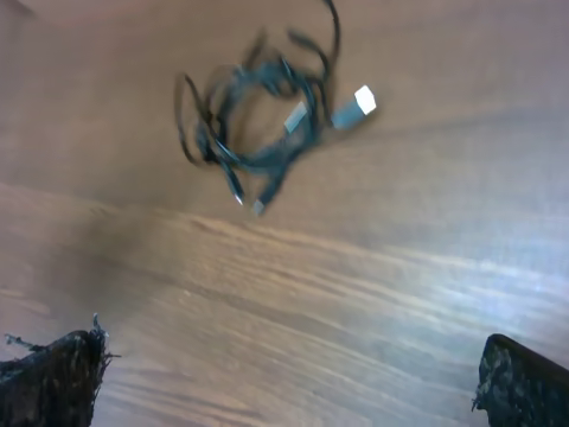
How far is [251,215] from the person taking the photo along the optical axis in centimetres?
39.3

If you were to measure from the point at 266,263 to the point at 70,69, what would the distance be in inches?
22.58

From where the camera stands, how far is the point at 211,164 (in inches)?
17.33

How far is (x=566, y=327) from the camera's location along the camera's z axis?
236 millimetres

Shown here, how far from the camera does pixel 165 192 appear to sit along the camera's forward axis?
47.3 centimetres

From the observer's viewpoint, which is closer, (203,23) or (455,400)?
(455,400)

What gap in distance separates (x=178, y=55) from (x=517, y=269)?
1.571 ft

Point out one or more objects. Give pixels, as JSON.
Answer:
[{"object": "cables", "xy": [263, 113]}]

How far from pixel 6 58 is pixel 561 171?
1062 mm

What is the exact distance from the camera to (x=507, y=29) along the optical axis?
0.297 meters

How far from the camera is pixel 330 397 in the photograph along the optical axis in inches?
12.13

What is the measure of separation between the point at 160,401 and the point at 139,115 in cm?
36.8

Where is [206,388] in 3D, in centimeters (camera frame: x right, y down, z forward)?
(-7.5, 17.0, 37.5)

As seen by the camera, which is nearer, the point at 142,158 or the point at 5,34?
the point at 142,158

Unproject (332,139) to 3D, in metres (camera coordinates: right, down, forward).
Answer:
(0.046, -0.070, 0.361)

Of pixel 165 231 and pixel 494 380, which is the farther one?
pixel 165 231

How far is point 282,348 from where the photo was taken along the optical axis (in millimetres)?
341

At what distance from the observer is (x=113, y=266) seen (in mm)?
495
